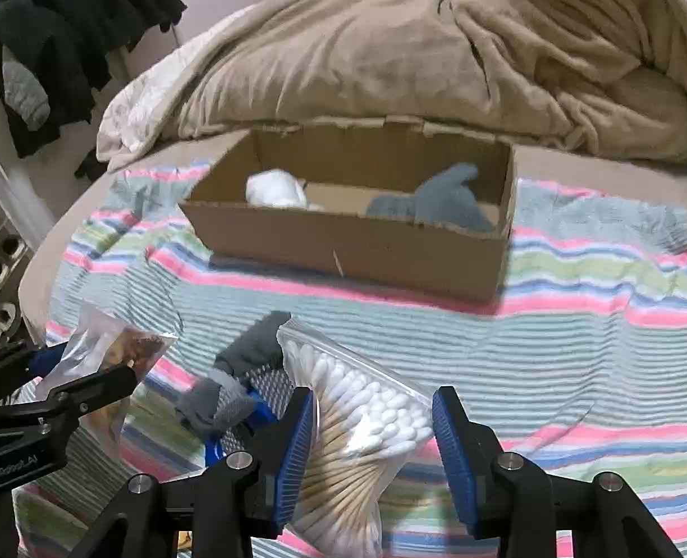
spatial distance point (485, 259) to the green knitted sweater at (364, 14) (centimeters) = not in view
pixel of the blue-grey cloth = (447, 201)
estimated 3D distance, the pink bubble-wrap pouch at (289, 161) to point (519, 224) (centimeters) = not in view
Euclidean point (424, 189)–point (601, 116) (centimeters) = 32.9
